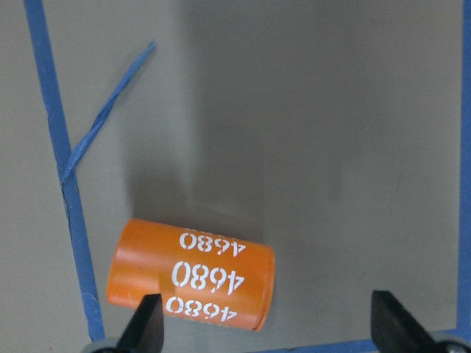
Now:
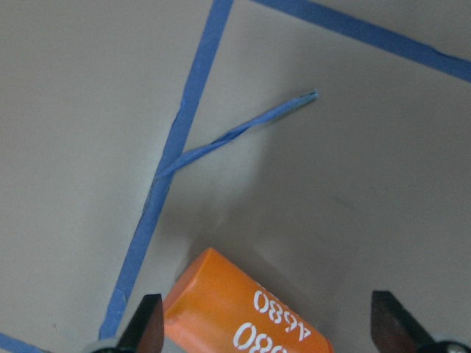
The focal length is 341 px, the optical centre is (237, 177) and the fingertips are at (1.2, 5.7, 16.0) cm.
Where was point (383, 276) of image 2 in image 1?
[295, 172]
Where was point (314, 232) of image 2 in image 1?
[218, 163]
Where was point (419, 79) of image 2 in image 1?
out of view
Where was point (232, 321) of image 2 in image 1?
[164, 267]
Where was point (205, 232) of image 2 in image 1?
[130, 207]
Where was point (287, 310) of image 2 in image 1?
[218, 238]
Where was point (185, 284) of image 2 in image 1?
[115, 257]
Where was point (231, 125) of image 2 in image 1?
[98, 106]
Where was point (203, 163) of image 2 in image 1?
[94, 150]
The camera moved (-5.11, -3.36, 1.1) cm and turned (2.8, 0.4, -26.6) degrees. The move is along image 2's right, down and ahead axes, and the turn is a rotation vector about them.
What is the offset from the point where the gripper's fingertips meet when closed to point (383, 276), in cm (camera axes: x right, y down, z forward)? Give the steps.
Match in image 1: (295, 172)
Lens distortion: small
Corrected for the turn = (295, 172) rotated by (-2.8, -0.4, 26.6) degrees = (285, 214)
Shift in x = 285 - 383 = -98 px
Pixels from centre = 285 - 237 = 48 px
Depth = (focal length * move right - pixels from centre * move ahead) / shift = (341 * (-5.11) - 48 * 1.1) / (-98) = (-1742.51 - 52.8) / (-98) = -1795.31 / (-98) = 18.3 cm
Right of the camera = (x - centre x) * depth / focal length = (383 - 237) * 18.3 / 341 = 7.8 cm
Down from the camera = (y - centre y) * depth / focal length = (276 - 177) * 18.3 / 341 = 5.3 cm
Offset = (right, down, depth) - fingertips = (7.8, 5.3, 18.3) - (1.2, 5.7, 16.0) = (6.6, -0.4, 2.3) cm
Would closing now pinch that exact spot? no
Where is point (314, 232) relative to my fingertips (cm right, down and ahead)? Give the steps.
Match in image 1: (218, 163)
Lens distortion: small
Corrected for the turn = (218, 163) rotated by (-2.8, -0.4, 26.6) degrees = (220, 172)
Shift in x = 220 - 314 = -94 px
Pixels from centre = 220 - 237 = -17 px
Depth = (focal length * move right - pixels from centre * move ahead) / shift = (341 * (-5.11) - (-17) * 1.1) / (-94) = (-1742.51 - (-18.7)) / (-94) = -1723.81 / (-94) = 18.3 cm
Right of the camera = (x - centre x) * depth / focal length = (314 - 237) * 18.3 / 341 = 4.1 cm
Down from the camera = (y - centre y) * depth / focal length = (232 - 177) * 18.3 / 341 = 3.0 cm
Offset = (right, down, depth) - fingertips = (4.1, 3.0, 18.3) - (1.2, 5.7, 16.0) = (2.9, -2.7, 2.3) cm
Would closing now pinch that exact spot? no
